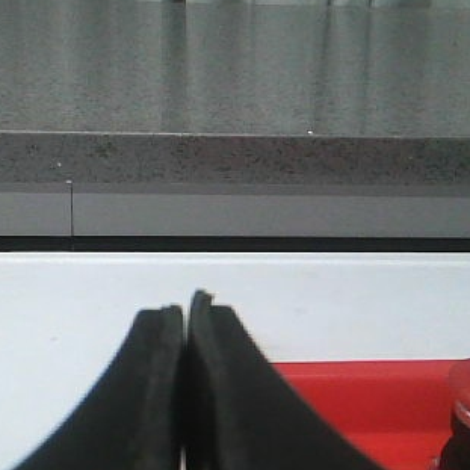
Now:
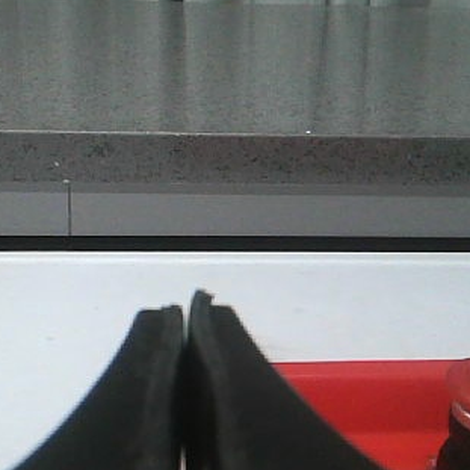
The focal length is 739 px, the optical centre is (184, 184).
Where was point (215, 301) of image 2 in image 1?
[215, 301]
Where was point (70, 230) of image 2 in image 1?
[72, 230]
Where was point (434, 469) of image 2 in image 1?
[436, 468]
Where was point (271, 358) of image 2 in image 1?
[271, 359]
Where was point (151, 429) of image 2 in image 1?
on the gripper
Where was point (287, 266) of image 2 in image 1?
[290, 266]
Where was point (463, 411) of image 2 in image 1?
[465, 411]
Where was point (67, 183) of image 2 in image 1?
[69, 184]
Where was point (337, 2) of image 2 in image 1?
[339, 3]
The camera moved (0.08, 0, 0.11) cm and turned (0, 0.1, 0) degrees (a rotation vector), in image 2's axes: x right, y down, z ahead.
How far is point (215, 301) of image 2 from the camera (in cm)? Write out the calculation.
Match in image 1: (215, 301)
Lens distortion: small
Without the rotation = (215, 301) rotated by (0, -0.1, 0) degrees = (214, 301)
Disparity in x = 214 - 215 = -1 px, too small to triangulate
Depth ≈ 50.8 cm
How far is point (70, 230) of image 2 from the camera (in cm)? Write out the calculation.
Match in image 1: (72, 230)
Lens distortion: small
Without the rotation = (72, 230) rotated by (0, -0.1, 0) degrees = (71, 230)
Disparity in x = 71 - 70 = 1 px, too small to triangulate
Depth ≈ 57.7 cm
